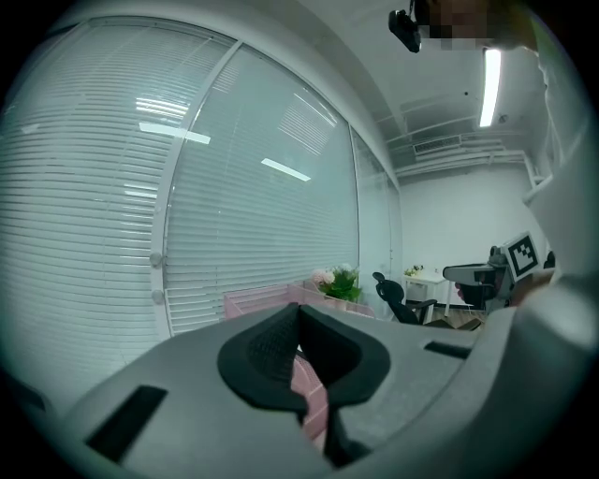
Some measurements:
1. Tell me the distance between the camera and the point at [328, 133]. Use mm.
833
2. Check which of the point at [343, 208] and the point at [191, 302] is farther from the camera.
point at [343, 208]
3. Which is the far one, the point at [197, 274] or the point at [283, 217]?
point at [283, 217]
4. Checking: how far is the point at [417, 254] from the point at [191, 302]? Use mm.
3512
5. Are the camera and the point at [417, 254] less than 1000 millimeters apart? (yes/no)
no
6. In this picture, how far from the camera is the point at [185, 155]? Use mm.
320
